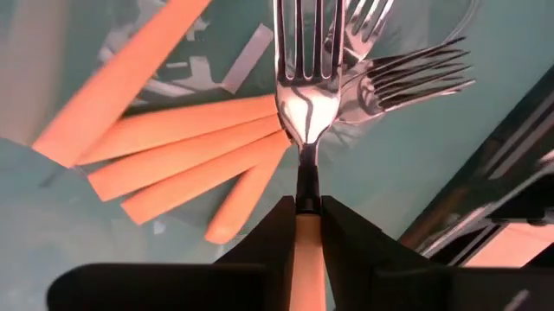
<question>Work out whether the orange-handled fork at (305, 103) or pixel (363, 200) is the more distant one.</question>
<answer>pixel (363, 200)</answer>
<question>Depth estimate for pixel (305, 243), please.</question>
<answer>roughly 0.089 metres</answer>
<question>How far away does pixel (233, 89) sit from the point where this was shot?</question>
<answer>roughly 0.152 metres</answer>
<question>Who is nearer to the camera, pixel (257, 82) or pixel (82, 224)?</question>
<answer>pixel (257, 82)</answer>
